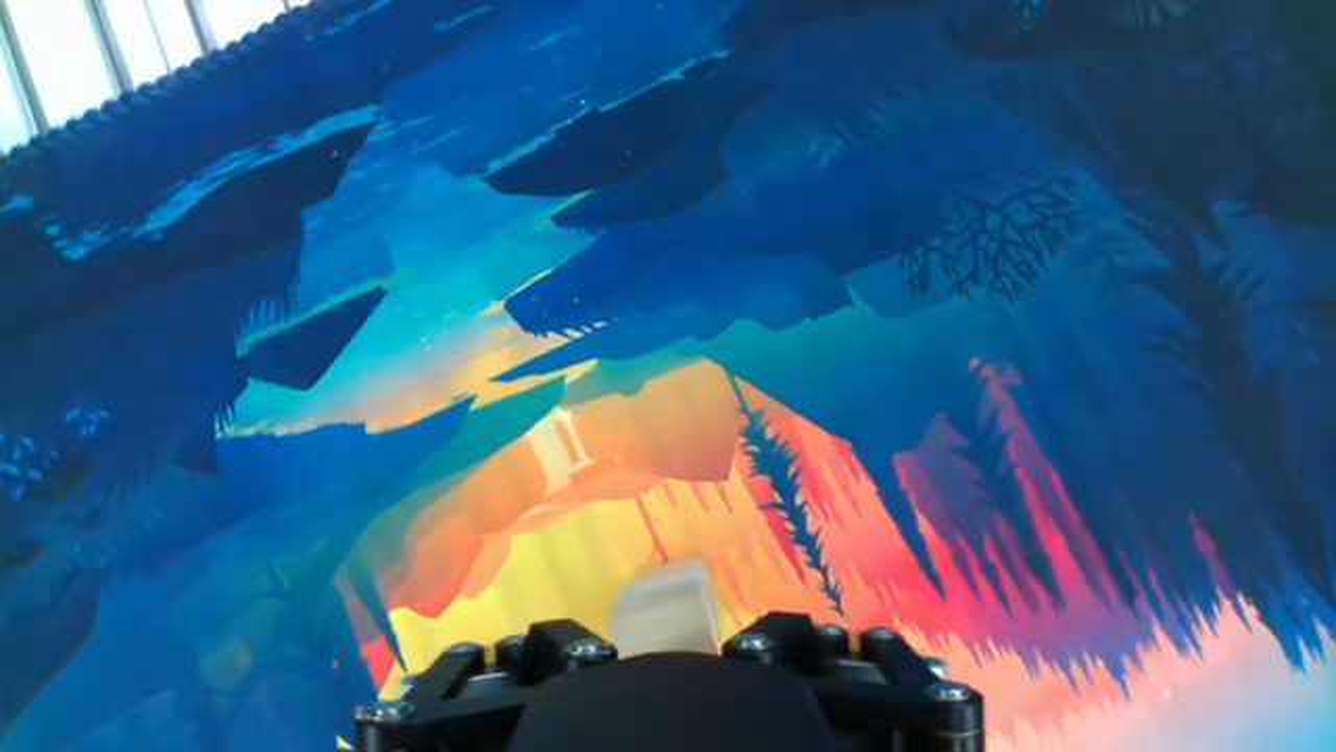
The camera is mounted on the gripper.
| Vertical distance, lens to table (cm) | 40 |
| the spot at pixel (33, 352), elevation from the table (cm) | 0 |
